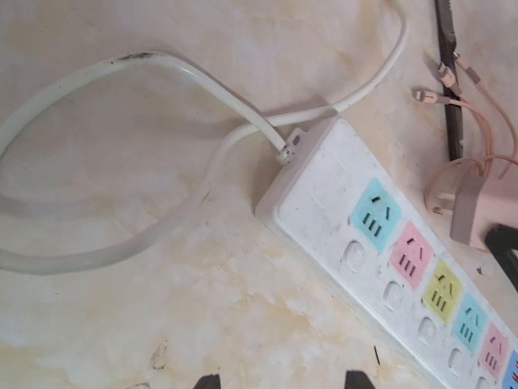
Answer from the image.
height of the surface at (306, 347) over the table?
0 millimeters

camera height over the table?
185 millimeters

